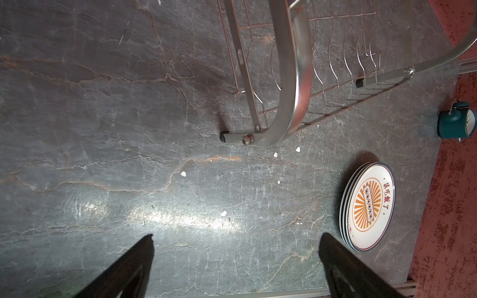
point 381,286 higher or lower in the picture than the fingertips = lower
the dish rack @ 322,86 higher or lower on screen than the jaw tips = higher
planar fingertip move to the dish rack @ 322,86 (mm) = 156 right, then 46 up
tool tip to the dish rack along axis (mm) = 250
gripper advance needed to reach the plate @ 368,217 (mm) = 203
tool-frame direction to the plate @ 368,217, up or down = down
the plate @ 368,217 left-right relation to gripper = right
